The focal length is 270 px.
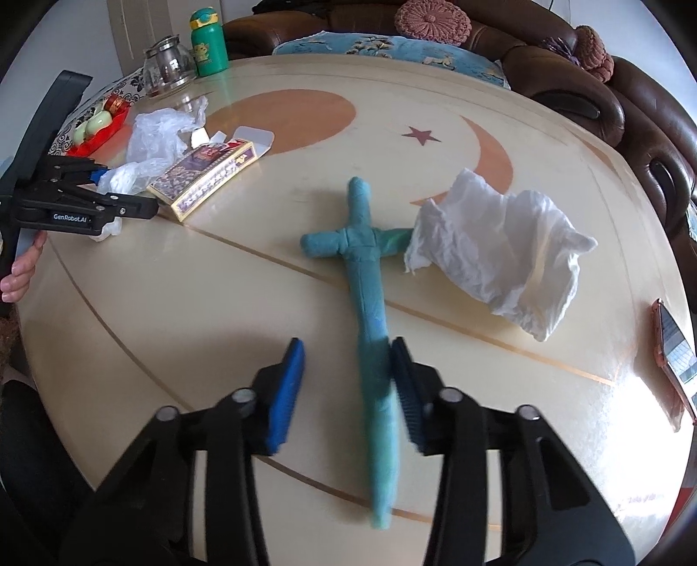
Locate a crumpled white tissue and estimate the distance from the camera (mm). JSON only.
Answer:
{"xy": [501, 257], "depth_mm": 120}

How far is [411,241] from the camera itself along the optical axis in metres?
0.138

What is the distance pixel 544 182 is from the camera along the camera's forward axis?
20.8 cm

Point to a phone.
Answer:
[675,353]

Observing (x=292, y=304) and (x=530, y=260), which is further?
(x=292, y=304)

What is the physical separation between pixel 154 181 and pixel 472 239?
0.253 meters

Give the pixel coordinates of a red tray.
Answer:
(103,133)

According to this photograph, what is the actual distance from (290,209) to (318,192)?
2.5cm

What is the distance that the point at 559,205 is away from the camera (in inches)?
7.55

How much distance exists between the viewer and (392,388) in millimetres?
109

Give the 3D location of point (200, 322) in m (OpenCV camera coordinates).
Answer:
(-0.086, 0.024, 0.137)

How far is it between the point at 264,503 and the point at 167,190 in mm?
223

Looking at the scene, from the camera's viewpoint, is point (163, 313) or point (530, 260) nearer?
point (530, 260)

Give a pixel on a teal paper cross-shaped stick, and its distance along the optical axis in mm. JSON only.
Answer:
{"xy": [366, 270], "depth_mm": 137}

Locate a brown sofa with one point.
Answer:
(566, 74)

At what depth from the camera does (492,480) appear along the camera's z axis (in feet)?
0.300

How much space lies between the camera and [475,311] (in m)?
0.140

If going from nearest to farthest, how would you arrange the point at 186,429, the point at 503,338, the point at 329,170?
the point at 186,429 < the point at 503,338 < the point at 329,170

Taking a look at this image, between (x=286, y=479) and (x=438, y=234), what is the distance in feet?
0.466

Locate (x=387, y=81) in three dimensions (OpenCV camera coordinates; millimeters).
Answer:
(62, -317, 336)

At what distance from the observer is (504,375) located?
0.120 meters

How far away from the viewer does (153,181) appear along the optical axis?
18.1cm
